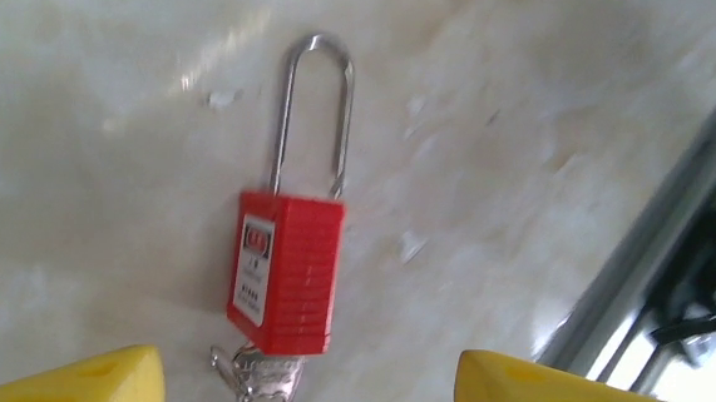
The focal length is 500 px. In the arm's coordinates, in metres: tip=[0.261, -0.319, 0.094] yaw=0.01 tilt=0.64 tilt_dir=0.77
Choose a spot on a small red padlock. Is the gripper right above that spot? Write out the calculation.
Small red padlock: at (287, 233)
Spot straight below the gripper: (196, 288)
Offset right in the image ≈ 0.015 m
Offset up in the image ≈ 0.021 m
Image right, in the arm's axes = (cos(yaw), sin(yaw)) = (cos(0.01), sin(0.01)) = (1.000, 0.010)
Image up, in the arm's axes = (-sin(yaw), cos(yaw)) = (-0.010, 1.000)
Move = offset right * image right + offset up * image up = 0.015 * (1.000, 0.010) + 0.021 * (-0.010, 1.000) = (0.015, 0.021) m
Target = tip + move = (0.261, -0.319) + (0.015, 0.021) = (0.276, -0.298) m
Length of the move = sqrt(0.015^2 + 0.021^2) = 0.026 m
Lined up (within 0.02 m)? 0.026 >= 0.02, so no
